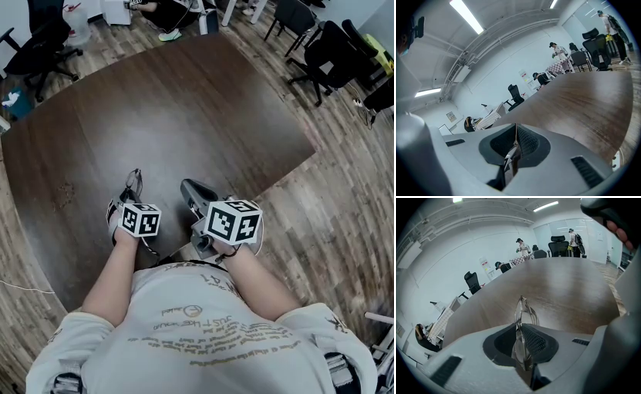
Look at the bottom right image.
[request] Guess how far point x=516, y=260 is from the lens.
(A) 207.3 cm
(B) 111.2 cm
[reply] (A)
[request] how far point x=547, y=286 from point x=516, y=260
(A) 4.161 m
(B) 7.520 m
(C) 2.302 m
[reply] (C)
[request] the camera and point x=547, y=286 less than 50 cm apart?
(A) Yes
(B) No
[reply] (A)
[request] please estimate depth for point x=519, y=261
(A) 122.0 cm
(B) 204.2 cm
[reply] (B)
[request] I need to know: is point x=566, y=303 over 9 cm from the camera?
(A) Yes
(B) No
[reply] (A)
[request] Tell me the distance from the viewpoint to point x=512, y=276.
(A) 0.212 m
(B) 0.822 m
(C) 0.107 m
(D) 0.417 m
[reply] (D)
